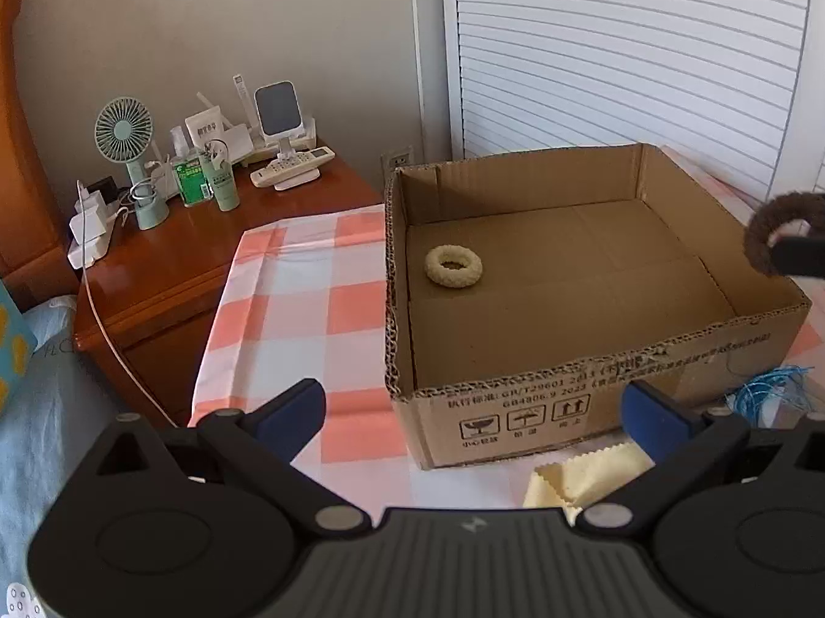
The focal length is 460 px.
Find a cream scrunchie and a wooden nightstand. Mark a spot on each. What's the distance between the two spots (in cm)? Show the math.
Cream scrunchie: pixel (449, 277), depth ≈ 34.5 cm
Wooden nightstand: pixel (157, 288), depth ≈ 47.9 cm
Gap across the image ≈ 38.2 cm
Depth gap = 47.9 − 34.5 = 13.4 cm
Straight-line distance = √(gap across the image² + depth gap²) = √(38.2² + 13.4²) = 40.5 cm
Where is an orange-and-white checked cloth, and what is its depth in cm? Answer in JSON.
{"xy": [300, 310], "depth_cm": 36.0}
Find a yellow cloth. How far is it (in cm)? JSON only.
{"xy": [578, 481], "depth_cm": 21.8}
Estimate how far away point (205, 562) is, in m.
0.043
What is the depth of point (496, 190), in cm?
42.3
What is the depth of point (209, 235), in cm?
56.0
